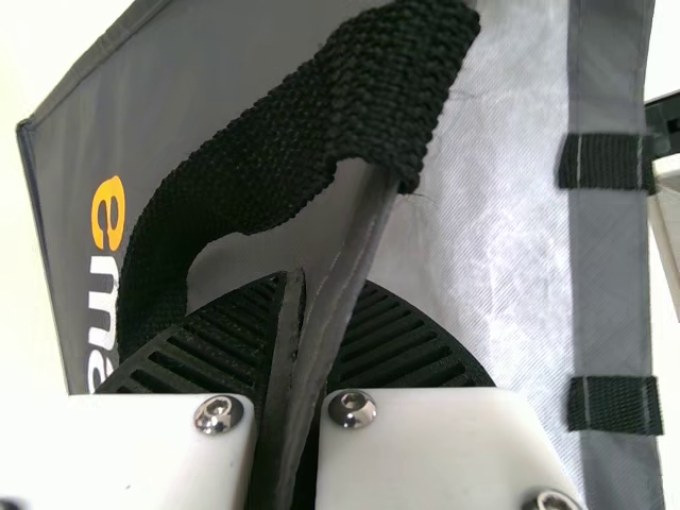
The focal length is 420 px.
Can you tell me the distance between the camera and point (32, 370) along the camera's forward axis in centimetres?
39.5

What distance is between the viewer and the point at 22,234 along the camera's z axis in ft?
1.337

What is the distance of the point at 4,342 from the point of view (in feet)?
1.263

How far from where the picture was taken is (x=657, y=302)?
0.470 meters

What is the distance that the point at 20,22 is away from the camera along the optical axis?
433 millimetres

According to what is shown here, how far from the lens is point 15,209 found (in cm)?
40.7
